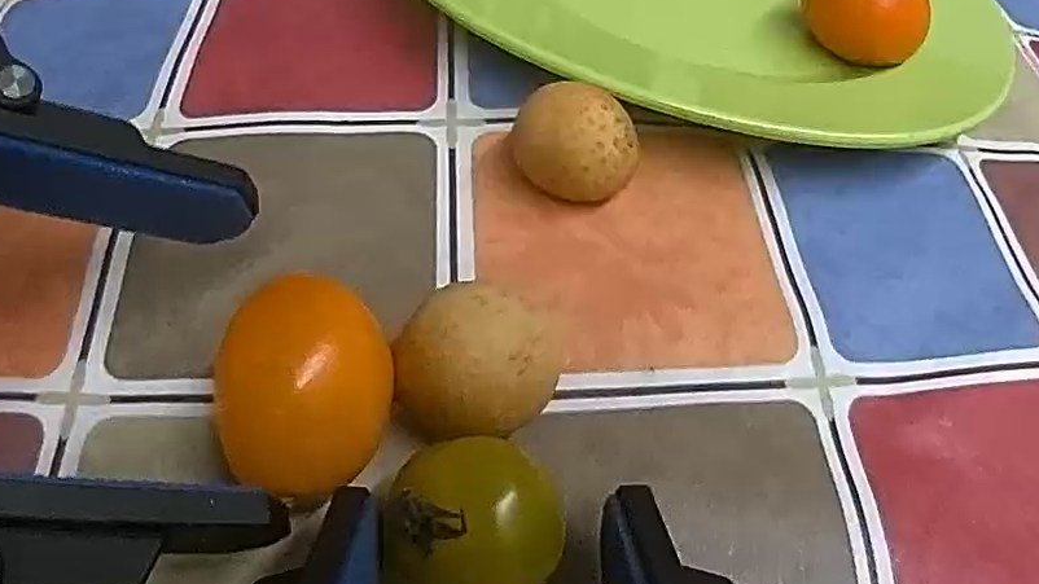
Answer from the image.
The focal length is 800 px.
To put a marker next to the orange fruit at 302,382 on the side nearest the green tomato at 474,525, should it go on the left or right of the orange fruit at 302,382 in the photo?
right
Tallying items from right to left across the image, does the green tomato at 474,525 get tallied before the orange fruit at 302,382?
yes
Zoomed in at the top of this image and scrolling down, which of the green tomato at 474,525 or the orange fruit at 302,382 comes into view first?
the orange fruit
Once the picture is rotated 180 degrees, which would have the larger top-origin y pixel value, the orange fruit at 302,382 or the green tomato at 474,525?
the orange fruit
